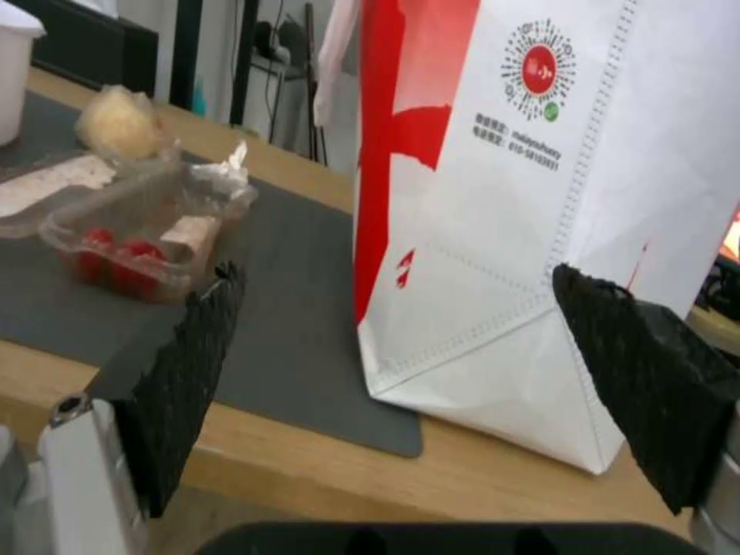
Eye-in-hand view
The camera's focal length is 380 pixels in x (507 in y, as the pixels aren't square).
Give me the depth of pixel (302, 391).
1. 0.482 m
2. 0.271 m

2

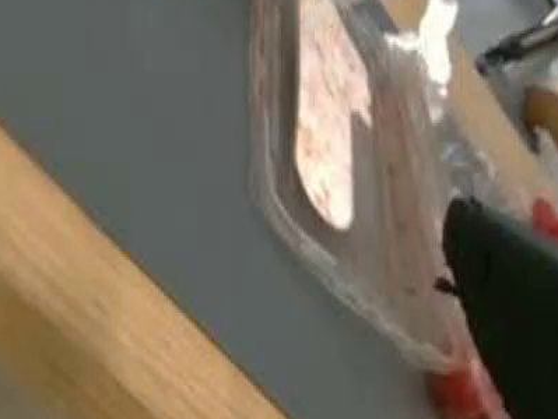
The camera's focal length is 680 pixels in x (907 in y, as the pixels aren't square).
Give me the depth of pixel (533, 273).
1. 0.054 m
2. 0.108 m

2

